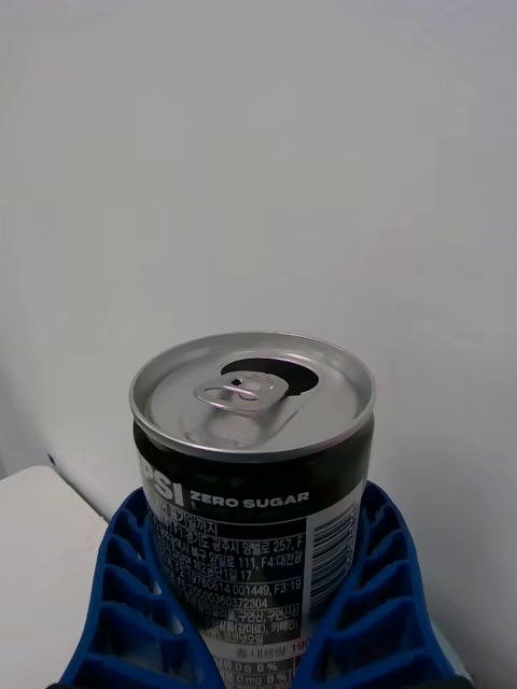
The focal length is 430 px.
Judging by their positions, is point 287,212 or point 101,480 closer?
point 287,212

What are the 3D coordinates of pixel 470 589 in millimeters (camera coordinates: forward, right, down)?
(200, 104, 116)

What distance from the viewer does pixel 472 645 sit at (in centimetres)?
21.2

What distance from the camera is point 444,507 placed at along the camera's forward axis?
0.643 feet

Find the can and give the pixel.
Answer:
[253,486]

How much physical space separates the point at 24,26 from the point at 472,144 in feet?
1.15

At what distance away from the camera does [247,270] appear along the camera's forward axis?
237 millimetres

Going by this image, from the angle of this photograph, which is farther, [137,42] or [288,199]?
[137,42]

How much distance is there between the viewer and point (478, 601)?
200 millimetres

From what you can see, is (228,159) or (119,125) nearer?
(228,159)

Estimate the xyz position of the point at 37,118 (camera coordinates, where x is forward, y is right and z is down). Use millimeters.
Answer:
(354, -183, -194)

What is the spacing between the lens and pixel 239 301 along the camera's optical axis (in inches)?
9.84

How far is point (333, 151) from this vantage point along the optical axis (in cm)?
17.6

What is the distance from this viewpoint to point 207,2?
0.20 meters

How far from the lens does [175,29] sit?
214 millimetres

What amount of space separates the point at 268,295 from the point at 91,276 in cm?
21.7

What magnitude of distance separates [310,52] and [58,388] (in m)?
0.51

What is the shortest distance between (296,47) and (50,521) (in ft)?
2.07
